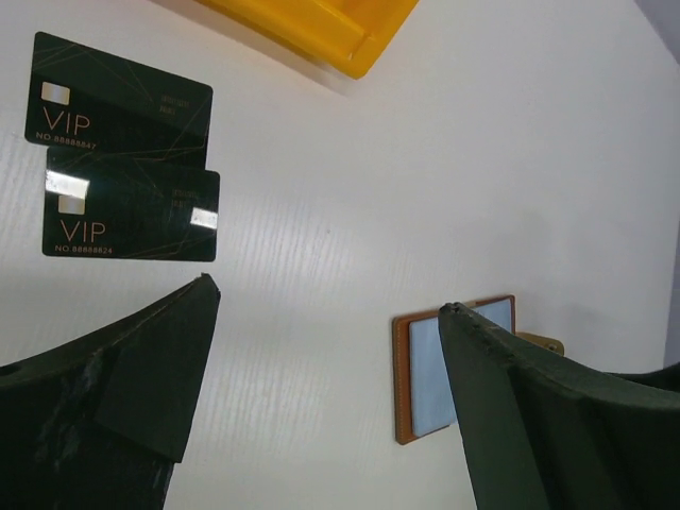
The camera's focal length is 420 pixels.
Looking at point (x=557, y=164) and point (x=216, y=214), the one further back is point (x=557, y=164).
By my estimate, point (x=112, y=207) is 215 millimeters from the camera.
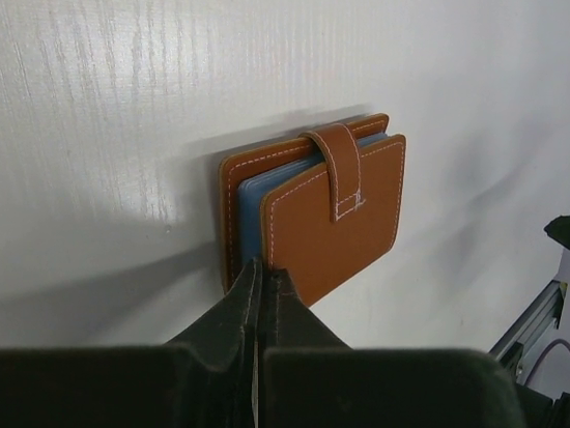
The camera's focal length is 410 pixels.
Looking at point (x=438, y=28) and point (x=81, y=108), the one further back is point (x=438, y=28).
By my estimate, point (x=47, y=294) is 120 millimeters from the camera.
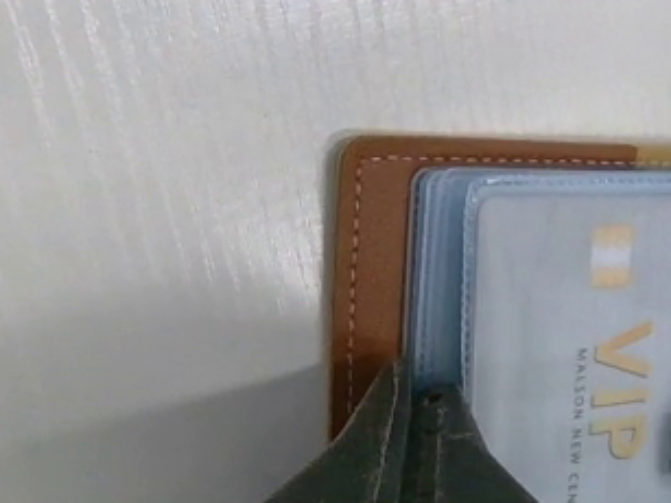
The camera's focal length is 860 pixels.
Looking at point (x=615, y=499) and point (x=263, y=3), the one further back is point (x=615, y=499).
By my estimate, point (x=245, y=390) is 145 millimeters from the camera.
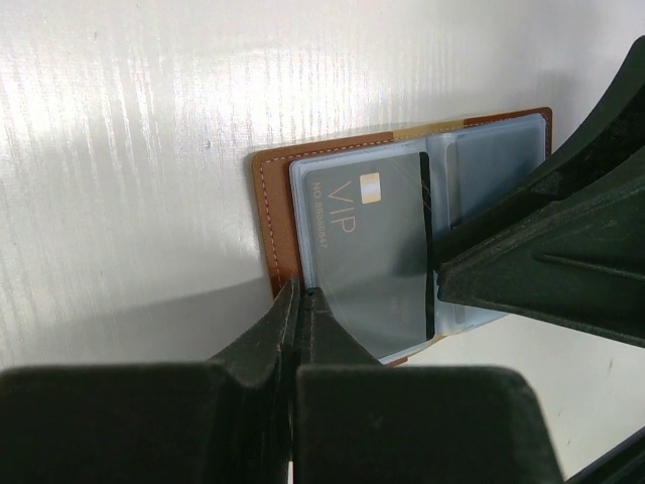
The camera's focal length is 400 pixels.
Looking at point (x=413, y=274) and point (x=615, y=51), the one further back is point (x=615, y=51).
By my estimate, point (x=551, y=426) is 273 millimeters from the camera.
